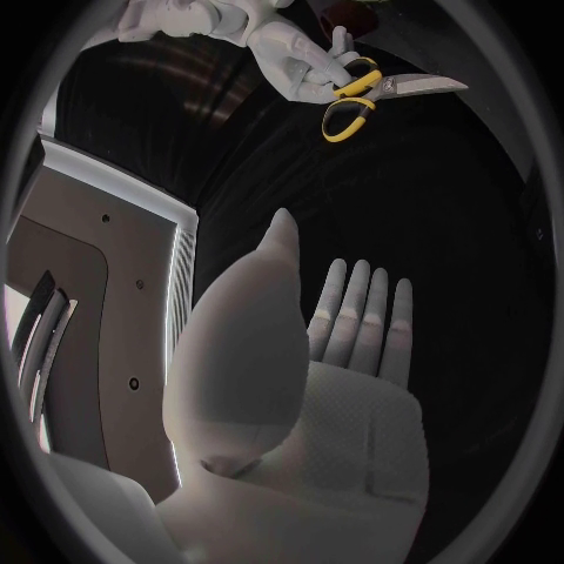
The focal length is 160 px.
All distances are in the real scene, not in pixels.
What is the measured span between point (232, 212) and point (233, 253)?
0.255 meters

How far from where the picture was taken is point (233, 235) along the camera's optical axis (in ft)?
3.053

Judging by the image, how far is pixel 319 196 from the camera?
59.5 cm

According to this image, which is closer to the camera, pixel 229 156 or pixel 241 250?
pixel 241 250

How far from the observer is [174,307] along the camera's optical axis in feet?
3.550

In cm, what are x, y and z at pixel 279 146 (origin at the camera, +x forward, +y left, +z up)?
(80.2, 2.7, 61.7)

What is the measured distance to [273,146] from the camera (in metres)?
0.832

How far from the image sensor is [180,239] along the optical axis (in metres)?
1.208

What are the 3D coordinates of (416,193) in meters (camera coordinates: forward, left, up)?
(0.368, -0.413, 0.216)

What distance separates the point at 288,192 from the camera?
0.701 meters

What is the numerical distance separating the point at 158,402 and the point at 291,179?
1446mm

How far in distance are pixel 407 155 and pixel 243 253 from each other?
0.814 metres

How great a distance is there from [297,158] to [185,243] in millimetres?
1106

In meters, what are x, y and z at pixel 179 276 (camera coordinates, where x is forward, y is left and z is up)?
(1.161, 0.868, 0.020)

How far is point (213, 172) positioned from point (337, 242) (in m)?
1.154

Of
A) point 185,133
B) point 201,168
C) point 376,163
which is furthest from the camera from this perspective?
point 201,168

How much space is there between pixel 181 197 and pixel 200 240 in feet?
1.225

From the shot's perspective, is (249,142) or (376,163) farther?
(249,142)

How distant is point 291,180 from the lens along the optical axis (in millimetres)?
701

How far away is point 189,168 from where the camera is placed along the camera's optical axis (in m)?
1.031

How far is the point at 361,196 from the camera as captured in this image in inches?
19.15

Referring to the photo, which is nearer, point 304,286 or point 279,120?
point 304,286

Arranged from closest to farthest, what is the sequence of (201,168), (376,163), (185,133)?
(376,163) → (185,133) → (201,168)
